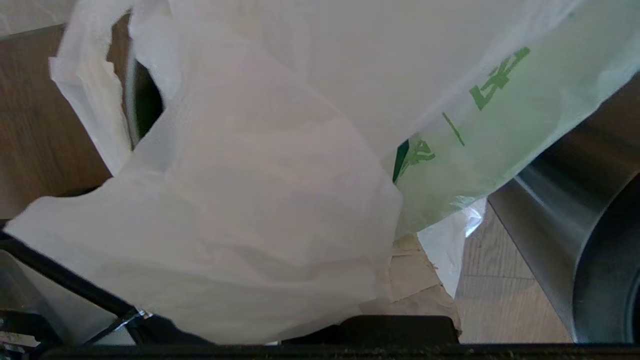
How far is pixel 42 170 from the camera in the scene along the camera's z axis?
2.086 feet

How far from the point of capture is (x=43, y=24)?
0.53 metres

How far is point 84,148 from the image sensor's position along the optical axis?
590 millimetres

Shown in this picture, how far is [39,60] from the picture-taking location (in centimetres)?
55.1

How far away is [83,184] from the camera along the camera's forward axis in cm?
62.1

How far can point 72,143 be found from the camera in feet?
1.94

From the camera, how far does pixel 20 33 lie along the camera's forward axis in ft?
1.78

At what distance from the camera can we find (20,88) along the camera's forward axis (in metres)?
0.58

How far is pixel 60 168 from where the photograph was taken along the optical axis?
0.62m
